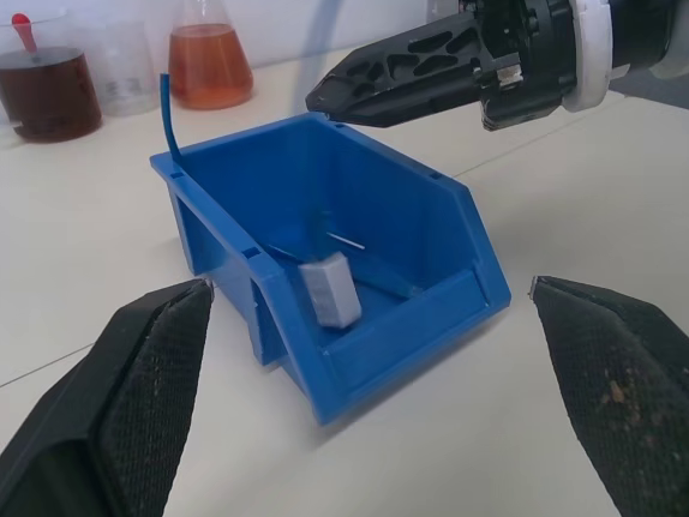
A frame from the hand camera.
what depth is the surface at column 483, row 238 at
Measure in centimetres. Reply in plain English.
The surface at column 483, row 238 sits 23.9 centimetres from the camera.
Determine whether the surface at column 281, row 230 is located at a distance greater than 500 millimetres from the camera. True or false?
False.
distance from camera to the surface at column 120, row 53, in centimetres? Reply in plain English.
From the viewpoint of this photo, the surface at column 120, row 53 is 53.8 centimetres away.
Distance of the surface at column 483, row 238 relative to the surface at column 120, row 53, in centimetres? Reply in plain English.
Measured point to point, the surface at column 120, row 53 and the surface at column 483, row 238 are 50.1 centimetres apart.
